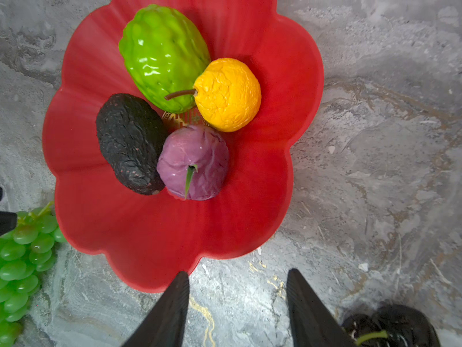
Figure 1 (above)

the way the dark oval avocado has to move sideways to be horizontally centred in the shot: right.
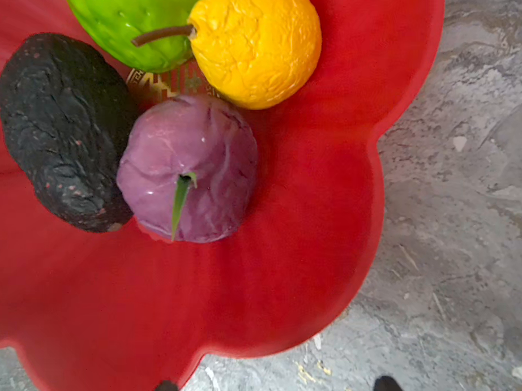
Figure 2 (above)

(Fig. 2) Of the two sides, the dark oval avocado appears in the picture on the left.
